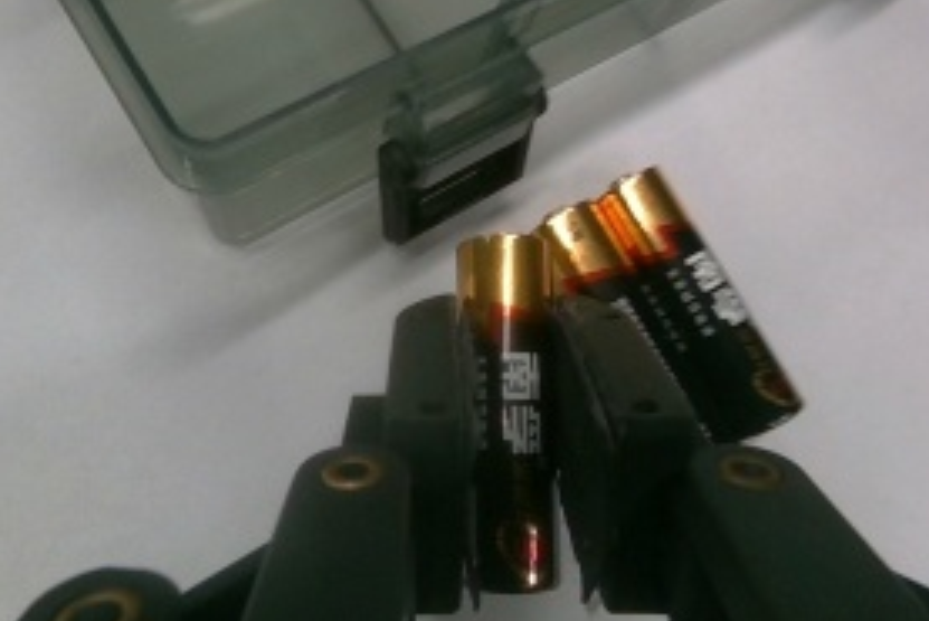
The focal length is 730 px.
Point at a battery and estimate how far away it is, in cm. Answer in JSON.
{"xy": [501, 260], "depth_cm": 9.7}
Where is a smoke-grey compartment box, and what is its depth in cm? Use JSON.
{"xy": [313, 38], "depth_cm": 13.4}
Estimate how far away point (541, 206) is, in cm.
13.6
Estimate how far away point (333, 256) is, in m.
0.126
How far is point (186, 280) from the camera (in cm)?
12.1
